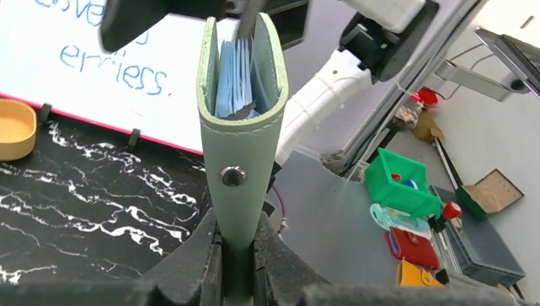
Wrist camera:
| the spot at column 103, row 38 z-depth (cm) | 18.2 |
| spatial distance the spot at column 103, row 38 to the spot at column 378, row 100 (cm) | 72.4 |
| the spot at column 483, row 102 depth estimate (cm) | 316.4 |
